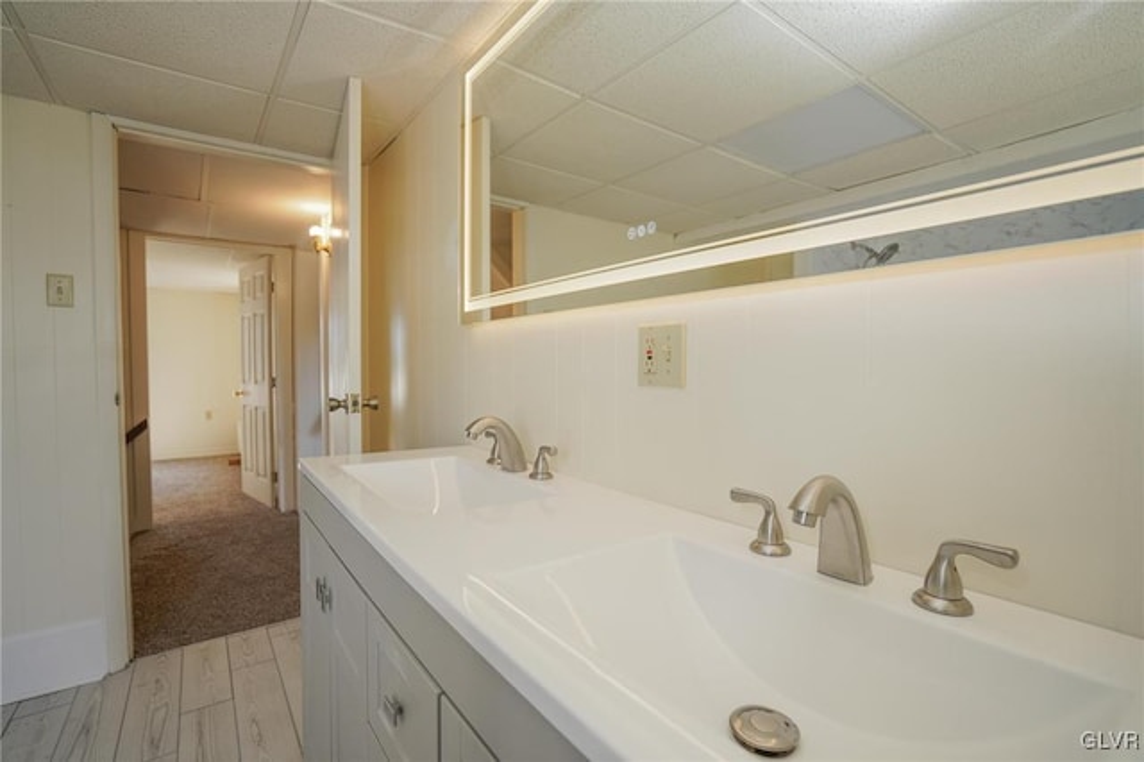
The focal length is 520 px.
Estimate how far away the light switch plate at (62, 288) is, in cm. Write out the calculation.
Opposite edges: (60, 273), (60, 308)
Real size ≈ 11.8 cm
Apparent size = 308 - 273 = 35 px
Depth = focal length * real size / apparent size = 520 * 11.8 / 35 = 175.3 cm
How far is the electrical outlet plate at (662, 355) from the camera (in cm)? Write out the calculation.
Opposite edges: (662, 324), (662, 388)
Real size ≈ 11.0 cm
Apparent size = 388 - 324 = 64 px
Depth = focal length * real size / apparent size = 520 * 11.0 / 64 = 89.4 cm
